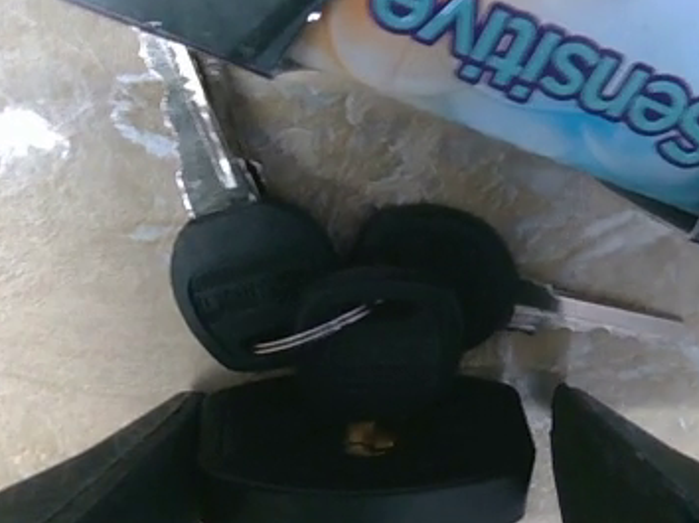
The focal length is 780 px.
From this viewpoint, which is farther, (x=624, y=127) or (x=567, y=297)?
(x=567, y=297)

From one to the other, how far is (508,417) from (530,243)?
31 millimetres

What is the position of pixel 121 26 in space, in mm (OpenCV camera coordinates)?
(-33, -34, 115)

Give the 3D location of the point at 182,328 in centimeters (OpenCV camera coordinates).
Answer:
(-3.0, 1.2, 14.2)

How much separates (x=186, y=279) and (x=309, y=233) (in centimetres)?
2.1

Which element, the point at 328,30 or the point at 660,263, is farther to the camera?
the point at 660,263

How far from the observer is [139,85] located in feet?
0.392

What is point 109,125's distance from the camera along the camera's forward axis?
0.123 metres

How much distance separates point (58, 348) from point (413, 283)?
2.76 inches

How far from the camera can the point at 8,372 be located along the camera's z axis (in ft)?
0.482

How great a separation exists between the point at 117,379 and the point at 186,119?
0.055 m

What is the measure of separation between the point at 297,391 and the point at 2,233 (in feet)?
0.185

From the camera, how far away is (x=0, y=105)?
121 mm

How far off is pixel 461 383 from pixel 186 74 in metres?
0.071

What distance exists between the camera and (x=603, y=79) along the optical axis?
0.077 meters

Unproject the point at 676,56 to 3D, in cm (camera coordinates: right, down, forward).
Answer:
(3.2, -2.0, 7.5)

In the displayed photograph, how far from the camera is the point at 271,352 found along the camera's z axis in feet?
0.400

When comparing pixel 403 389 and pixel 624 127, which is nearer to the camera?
pixel 624 127

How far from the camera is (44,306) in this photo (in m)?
0.140

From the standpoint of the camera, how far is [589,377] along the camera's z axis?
14.7cm

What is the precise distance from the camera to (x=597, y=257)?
134 mm
